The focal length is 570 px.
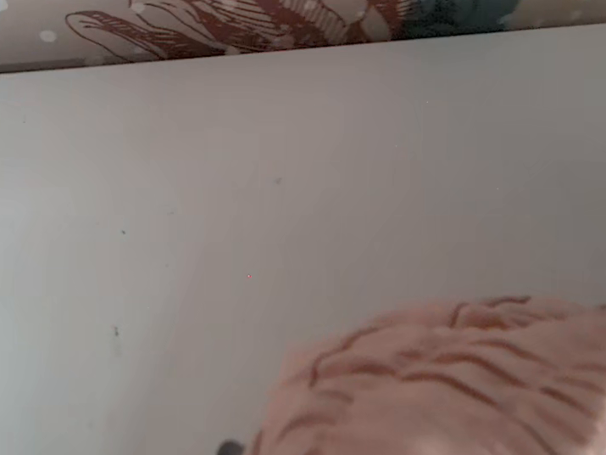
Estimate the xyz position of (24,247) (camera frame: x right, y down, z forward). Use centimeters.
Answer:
(-14.2, 0.9, 28.4)

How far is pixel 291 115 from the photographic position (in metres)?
0.341

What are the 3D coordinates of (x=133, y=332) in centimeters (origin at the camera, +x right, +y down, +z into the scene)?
(-8.4, 4.6, 28.4)

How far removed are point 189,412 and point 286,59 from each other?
19.8cm

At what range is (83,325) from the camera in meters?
0.280

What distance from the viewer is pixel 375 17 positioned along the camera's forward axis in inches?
14.82

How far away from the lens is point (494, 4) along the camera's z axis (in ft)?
1.305

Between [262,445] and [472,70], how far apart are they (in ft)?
1.118

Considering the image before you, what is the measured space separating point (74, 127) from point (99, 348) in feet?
0.373

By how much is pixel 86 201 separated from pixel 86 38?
9.6 cm

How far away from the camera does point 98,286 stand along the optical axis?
0.286m

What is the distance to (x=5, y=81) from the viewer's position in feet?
1.005

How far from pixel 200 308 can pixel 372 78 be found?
0.173 metres

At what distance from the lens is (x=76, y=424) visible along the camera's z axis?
267 millimetres

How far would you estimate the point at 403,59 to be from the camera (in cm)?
37.3

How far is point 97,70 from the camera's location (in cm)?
32.2

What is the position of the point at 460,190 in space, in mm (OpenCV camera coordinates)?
(92, -23, 351)
